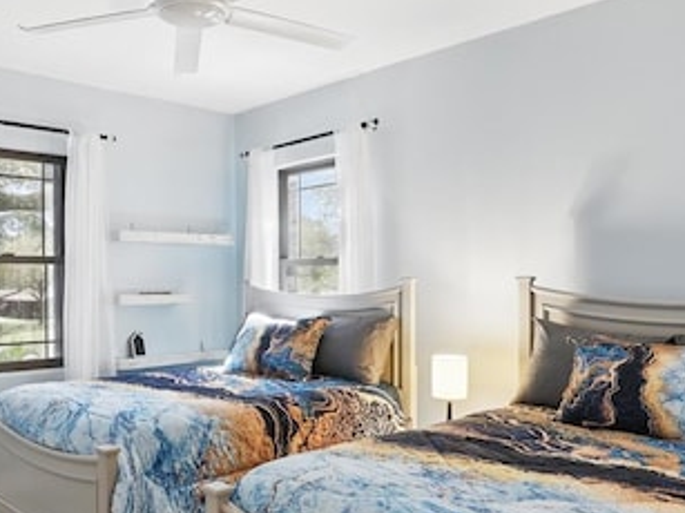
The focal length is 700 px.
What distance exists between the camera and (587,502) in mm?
1820

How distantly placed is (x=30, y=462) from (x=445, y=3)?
2.95 m

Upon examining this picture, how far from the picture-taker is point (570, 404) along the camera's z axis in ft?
9.26

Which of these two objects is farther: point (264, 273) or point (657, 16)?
point (264, 273)

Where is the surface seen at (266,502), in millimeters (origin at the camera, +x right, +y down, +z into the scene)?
(-226, 721, 1992)

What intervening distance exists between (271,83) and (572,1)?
194cm

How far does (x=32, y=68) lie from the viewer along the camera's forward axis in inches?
165

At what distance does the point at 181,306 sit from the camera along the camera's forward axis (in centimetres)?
513

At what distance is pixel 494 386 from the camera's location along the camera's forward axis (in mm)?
3925

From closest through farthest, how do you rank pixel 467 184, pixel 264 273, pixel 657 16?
pixel 657 16 → pixel 467 184 → pixel 264 273

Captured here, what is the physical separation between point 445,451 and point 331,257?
2.71m

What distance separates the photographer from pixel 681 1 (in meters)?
3.41

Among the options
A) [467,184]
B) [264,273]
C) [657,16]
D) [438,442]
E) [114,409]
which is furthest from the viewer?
[264,273]

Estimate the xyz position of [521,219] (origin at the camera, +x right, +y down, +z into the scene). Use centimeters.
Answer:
(92, -19, 391)

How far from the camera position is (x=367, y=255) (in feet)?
14.7

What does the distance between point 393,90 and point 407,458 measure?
2.83m

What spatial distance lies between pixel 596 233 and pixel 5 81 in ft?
11.6

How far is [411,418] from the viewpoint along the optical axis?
4.06 metres

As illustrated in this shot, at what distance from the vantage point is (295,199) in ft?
17.1

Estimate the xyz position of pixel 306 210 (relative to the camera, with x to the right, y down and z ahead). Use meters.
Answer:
(-0.28, -0.33, 5.13)

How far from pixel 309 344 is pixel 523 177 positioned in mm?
1458

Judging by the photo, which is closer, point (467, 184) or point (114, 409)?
point (114, 409)
